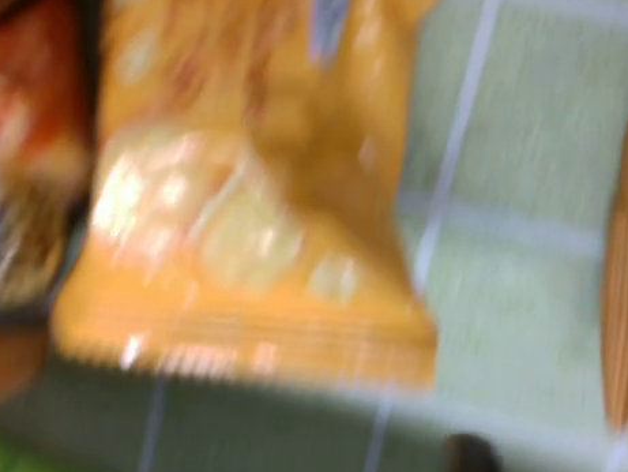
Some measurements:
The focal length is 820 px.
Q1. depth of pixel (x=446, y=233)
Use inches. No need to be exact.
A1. 7 inches.

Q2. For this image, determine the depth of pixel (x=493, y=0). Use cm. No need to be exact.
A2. 17 centimeters.

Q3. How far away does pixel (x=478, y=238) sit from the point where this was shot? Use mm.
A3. 184 millimeters.

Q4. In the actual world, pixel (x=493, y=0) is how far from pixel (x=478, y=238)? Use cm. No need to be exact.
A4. 5 centimeters.

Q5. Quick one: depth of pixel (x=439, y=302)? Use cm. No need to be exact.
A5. 19 centimeters.

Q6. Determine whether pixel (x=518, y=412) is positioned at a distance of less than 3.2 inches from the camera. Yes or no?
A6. No.

